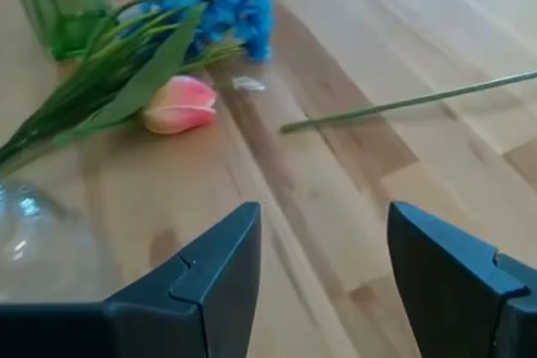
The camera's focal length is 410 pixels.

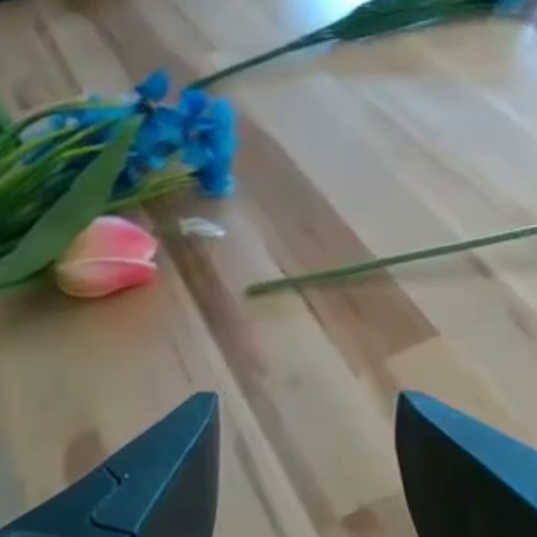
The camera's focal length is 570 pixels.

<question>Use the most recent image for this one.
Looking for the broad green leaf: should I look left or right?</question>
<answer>left</answer>
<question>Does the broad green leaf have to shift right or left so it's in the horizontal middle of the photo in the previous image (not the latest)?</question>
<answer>right</answer>
